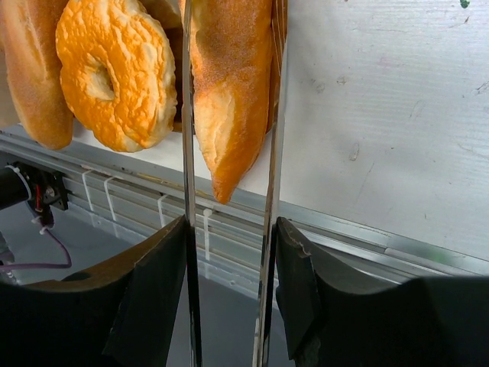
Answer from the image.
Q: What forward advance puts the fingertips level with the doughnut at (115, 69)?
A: 155 mm.
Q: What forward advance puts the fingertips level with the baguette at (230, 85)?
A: 96 mm.
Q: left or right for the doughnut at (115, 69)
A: Left.
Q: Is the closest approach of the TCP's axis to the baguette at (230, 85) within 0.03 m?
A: Yes.
